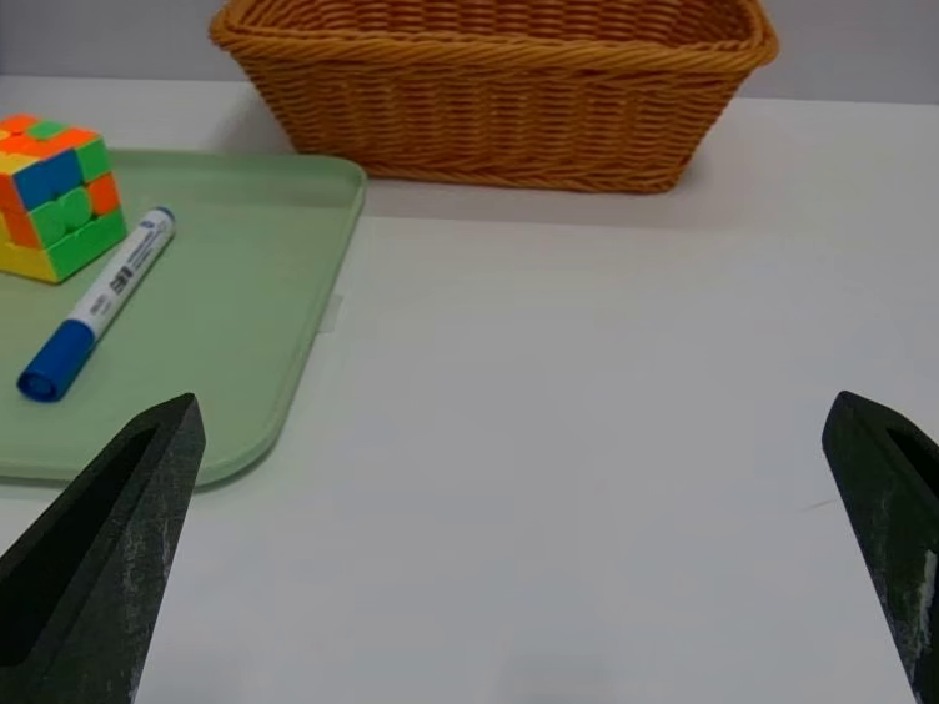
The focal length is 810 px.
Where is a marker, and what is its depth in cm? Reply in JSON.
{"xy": [49, 376], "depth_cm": 31.4}
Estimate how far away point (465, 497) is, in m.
0.288
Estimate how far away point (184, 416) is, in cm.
10.9
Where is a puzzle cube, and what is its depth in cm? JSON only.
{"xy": [26, 172], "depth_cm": 35.5}
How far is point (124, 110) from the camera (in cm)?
55.9
